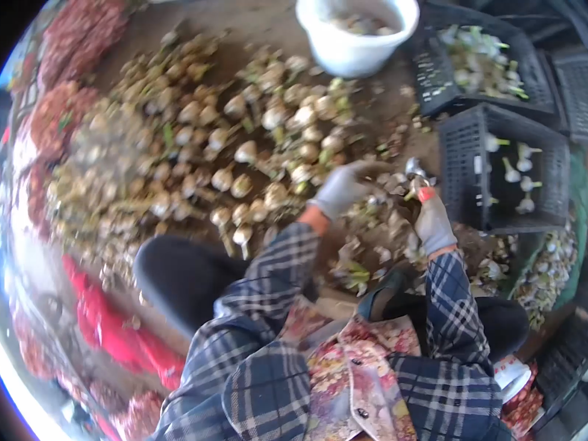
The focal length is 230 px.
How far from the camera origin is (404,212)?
40.8 cm

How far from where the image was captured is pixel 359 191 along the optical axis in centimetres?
36.3

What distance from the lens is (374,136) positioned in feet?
1.901

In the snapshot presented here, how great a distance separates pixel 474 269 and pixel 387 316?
0.385m

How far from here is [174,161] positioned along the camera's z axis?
616mm

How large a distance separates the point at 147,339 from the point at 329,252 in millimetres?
1015

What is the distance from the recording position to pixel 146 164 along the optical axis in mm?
553

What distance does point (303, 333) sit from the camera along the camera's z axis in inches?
15.91

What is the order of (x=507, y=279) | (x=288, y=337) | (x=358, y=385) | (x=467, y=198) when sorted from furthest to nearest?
(x=507, y=279) → (x=467, y=198) → (x=288, y=337) → (x=358, y=385)

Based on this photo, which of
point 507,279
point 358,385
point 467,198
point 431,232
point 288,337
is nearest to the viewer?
point 358,385

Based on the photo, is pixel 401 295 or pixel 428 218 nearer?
pixel 428 218

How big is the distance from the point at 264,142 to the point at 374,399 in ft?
2.137

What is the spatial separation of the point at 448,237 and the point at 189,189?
66.8cm

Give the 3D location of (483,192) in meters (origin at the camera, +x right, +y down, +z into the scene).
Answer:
(0.399, -0.064, 0.356)

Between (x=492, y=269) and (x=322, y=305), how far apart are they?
608 mm

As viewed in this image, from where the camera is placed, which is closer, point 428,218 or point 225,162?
point 428,218

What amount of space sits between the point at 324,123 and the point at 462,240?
0.572m

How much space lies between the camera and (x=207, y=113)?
1.990 ft

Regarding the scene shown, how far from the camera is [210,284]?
36.4 centimetres

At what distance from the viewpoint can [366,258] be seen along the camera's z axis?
0.639 meters

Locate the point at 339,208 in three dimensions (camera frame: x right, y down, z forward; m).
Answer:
(0.072, -0.019, 0.355)

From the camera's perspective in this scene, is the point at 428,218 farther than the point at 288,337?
No

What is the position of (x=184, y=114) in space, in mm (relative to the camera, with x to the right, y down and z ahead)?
(-327, -307, 559)
